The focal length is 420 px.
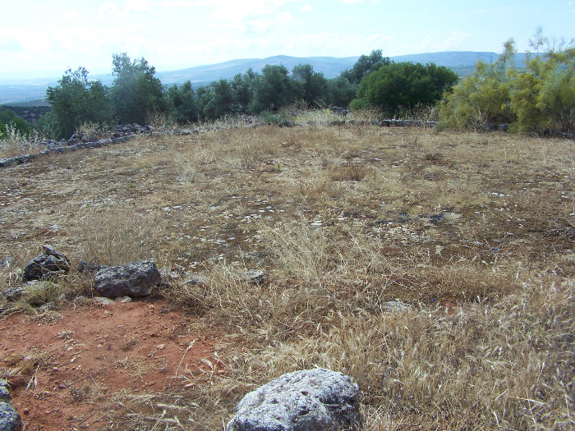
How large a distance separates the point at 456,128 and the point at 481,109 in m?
0.84

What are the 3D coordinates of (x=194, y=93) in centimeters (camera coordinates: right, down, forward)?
(-572, -751, 2566)

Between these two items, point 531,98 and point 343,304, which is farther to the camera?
point 531,98

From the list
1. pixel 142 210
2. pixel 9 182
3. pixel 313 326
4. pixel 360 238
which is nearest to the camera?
pixel 313 326

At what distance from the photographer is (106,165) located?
29.4 feet

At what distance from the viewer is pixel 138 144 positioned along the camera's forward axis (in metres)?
11.1

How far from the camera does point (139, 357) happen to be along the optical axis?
2710 millimetres

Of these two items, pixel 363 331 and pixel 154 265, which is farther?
pixel 154 265

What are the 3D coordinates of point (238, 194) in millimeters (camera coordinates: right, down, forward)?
(-764, -322, 6562)

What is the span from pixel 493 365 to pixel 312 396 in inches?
40.8

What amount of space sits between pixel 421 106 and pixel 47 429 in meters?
15.9

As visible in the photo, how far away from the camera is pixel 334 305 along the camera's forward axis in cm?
325

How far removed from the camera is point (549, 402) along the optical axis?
6.70 feet

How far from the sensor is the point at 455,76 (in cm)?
1769

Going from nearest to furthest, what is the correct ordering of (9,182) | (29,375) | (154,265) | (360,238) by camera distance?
(29,375) → (154,265) → (360,238) → (9,182)

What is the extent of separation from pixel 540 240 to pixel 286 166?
15.6 feet

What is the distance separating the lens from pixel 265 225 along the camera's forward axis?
204 inches

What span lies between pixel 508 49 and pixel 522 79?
8.74ft

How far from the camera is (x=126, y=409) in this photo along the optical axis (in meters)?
2.27

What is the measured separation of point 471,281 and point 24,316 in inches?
138

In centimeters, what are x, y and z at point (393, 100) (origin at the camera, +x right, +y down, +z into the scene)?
(417, -452, 1656)

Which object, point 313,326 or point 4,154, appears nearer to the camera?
point 313,326

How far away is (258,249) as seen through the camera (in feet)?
15.0
